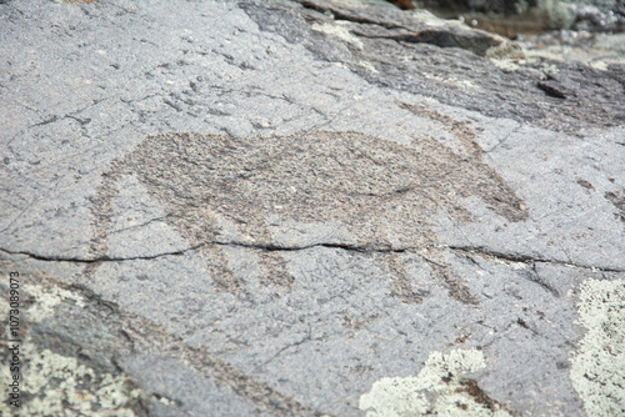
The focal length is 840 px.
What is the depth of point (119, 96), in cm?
62.8
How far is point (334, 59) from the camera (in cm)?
73.0
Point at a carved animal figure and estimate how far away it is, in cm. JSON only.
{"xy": [306, 192], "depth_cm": 58.2}
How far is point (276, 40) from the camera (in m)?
0.734
